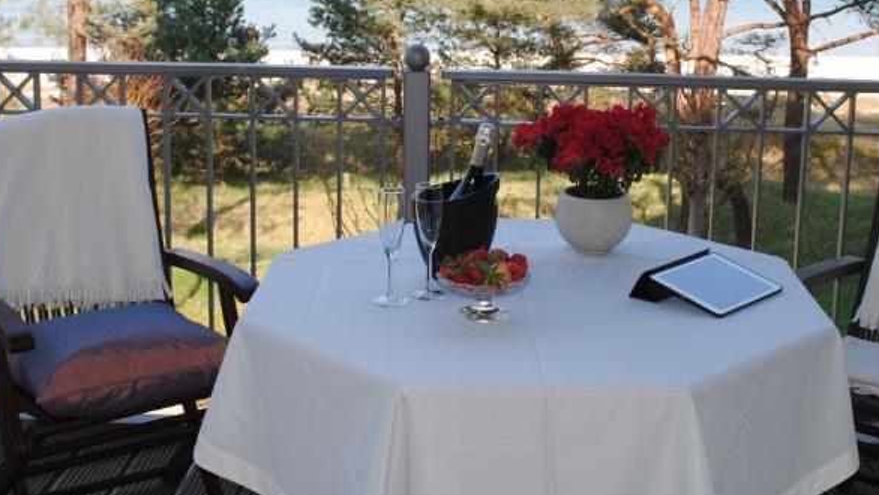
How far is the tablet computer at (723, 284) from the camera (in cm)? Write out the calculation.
Edge pixels: (650, 276), (781, 290)
Physical span ≈ 24.4 cm
Span in pixels = √((781 - 650)² + (290 - 276)²) = 132 px
Focal length ≈ 1230 px
Distance from the camera = focal length × physical span / span in pixels = 1230 × 24.4 / 132 = 227.4 cm
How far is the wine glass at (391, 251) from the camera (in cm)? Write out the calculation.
Edge pixels: (391, 186), (391, 306)
Physical span ≈ 22.1 cm
Span in pixels = 306 - 186 = 120 px
Distance from the camera = focal length × physical span / span in pixels = 1230 × 22.1 / 120 = 226.5 cm
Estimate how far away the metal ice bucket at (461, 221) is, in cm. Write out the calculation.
Edge pixels: (436, 183), (436, 271)
Physical span ≈ 16.1 cm
Span in pixels = 271 - 183 = 88 px
Distance from the camera = focal length × physical span / span in pixels = 1230 × 16.1 / 88 = 225.0 cm
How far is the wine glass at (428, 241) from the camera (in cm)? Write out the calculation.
Edge pixels: (425, 182), (430, 300)
Physical span ≈ 21.1 cm
Span in pixels = √((430 - 425)² + (300 - 182)²) = 118 px
Distance from the camera = focal length × physical span / span in pixels = 1230 × 21.1 / 118 = 219.9 cm
